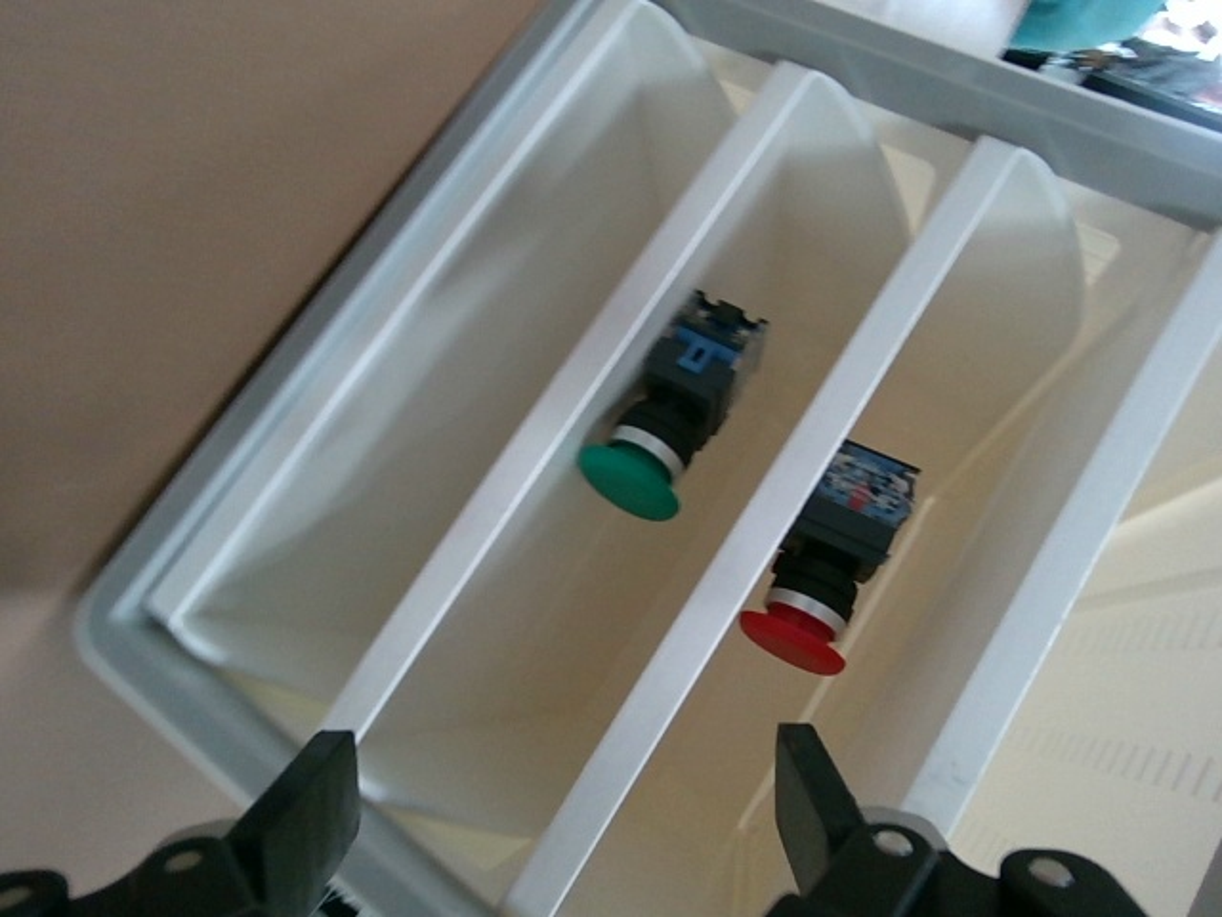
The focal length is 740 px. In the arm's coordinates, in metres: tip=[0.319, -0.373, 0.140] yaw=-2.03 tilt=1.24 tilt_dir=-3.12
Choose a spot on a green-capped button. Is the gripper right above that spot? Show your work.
Green-capped button: pixel (669, 428)
Where the gripper would land: (150, 418)
Offset right in the picture ≈ 0.101 m
Offset up in the picture ≈ -0.040 m
Picture right, in the arm's axes = (cos(yaw), sin(yaw)) = (cos(-2.03), sin(-2.03)) = (-0.443, -0.896)
Picture up, in the arm's axes = (-sin(yaw), cos(yaw)) = (0.896, -0.443)
Move = offset right * picture right + offset up * picture up = 0.101 * (-0.443, -0.896) + (-0.040) * (0.896, -0.443) = (-0.081, -0.073) m
New position = tip + move = (0.319, -0.373) + (-0.081, -0.073) = (0.238, -0.446) m
Length of the move = sqrt((-0.081)^2 + (-0.073)^2) = 0.109 m
Lined up (within 0.02 m)? 0.109 >= 0.02, so no
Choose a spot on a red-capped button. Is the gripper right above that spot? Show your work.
Red-capped button: pixel (823, 568)
Where the gripper would land: (150, 418)
Offset right in the picture ≈ 0.100 m
Offset up in the picture ≈ -0.067 m
Picture right, in the arm's axes = (cos(yaw), sin(yaw)) = (cos(-2.03), sin(-2.03)) = (-0.443, -0.896)
Picture up, in the arm's axes = (-sin(yaw), cos(yaw)) = (0.896, -0.443)
Move = offset right * picture right + offset up * picture up = 0.100 * (-0.443, -0.896) + (-0.067) * (0.896, -0.443) = (-0.104, -0.060) m
New position = tip + move = (0.319, -0.373) + (-0.104, -0.060) = (0.215, -0.433) m
Length of the move = sqrt((-0.104)^2 + (-0.060)^2) = 0.120 m
Lined up (within 0.02 m)? 0.120 >= 0.02, so no
